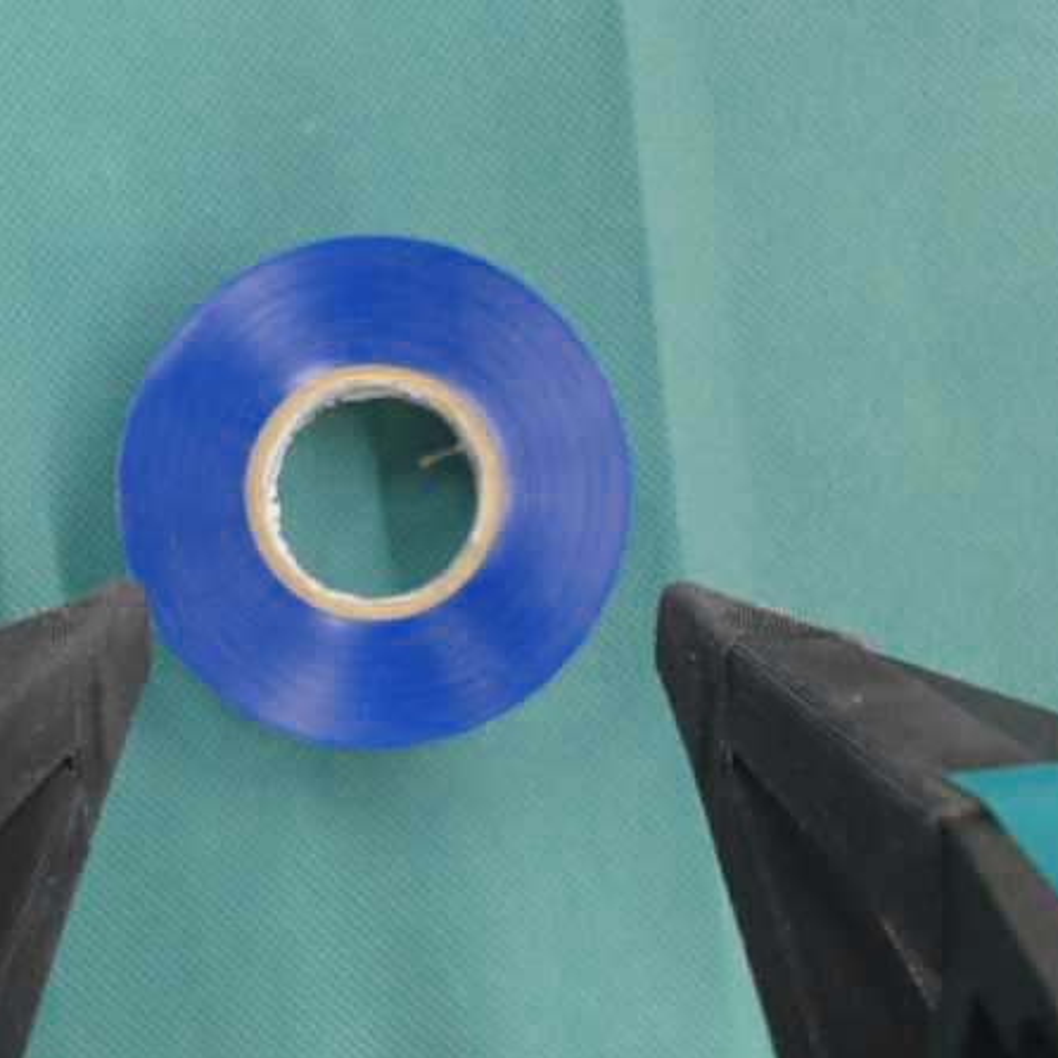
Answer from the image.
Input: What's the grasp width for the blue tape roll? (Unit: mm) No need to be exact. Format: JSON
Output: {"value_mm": 74}
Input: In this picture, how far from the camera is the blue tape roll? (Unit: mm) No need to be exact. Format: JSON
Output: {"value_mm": 219}
